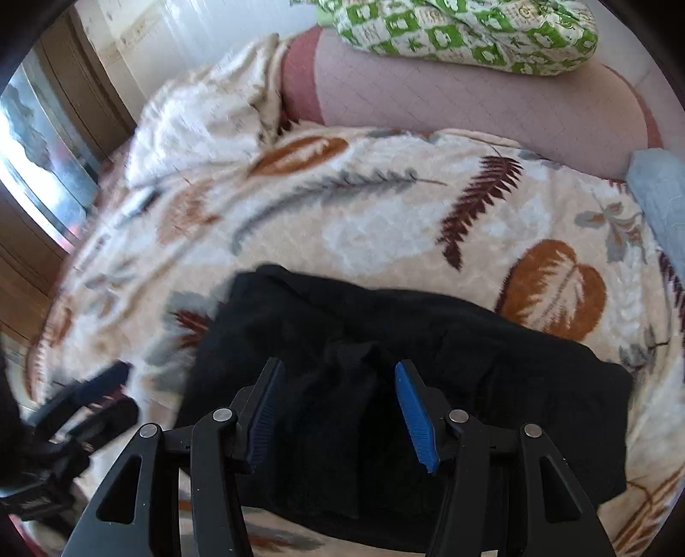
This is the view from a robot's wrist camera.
the point at (x=504, y=243) depth estimate:
21.1cm
viewer distance to the point at (x=320, y=139):
36.1cm
dist the point at (x=504, y=243) to the pants at (x=471, y=364):
14.5cm
the point at (x=166, y=244) / the point at (x=361, y=99) distance:
37.3cm
the pants at (x=471, y=364) distance from viewpoint:
13.2cm
nearest pick (the point at (x=233, y=431), the point at (x=172, y=268)):
the point at (x=233, y=431)
